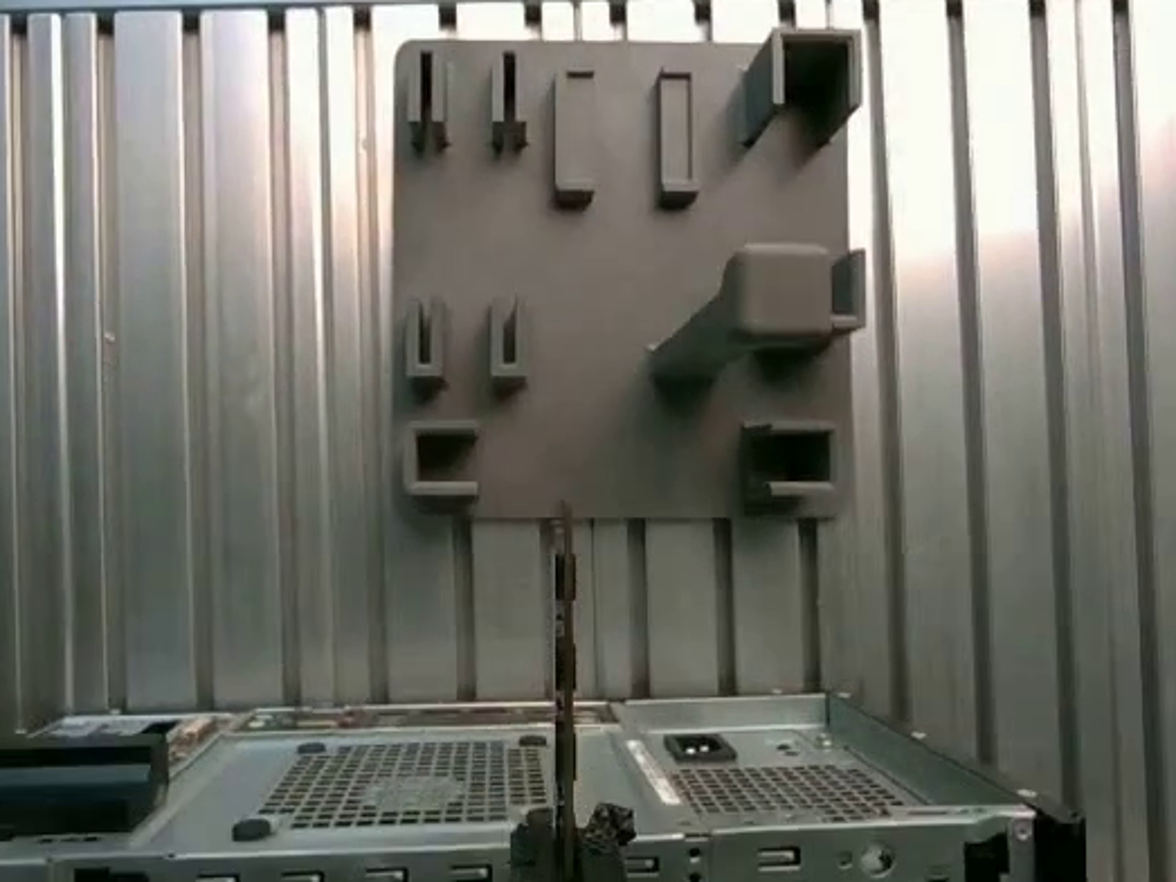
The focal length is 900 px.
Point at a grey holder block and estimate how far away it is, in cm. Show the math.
Pixel: (803, 75)
Edges: (740, 88), (860, 88)
Span in pixels = 860 - 740 = 120 px
Actual span ≈ 5.1 cm
Distance = focal length × actual span / span in pixels = 900 × 5.1 / 120 = 38.2 cm
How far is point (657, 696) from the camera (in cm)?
40.4
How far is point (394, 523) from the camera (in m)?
0.403
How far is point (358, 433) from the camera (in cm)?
40.3
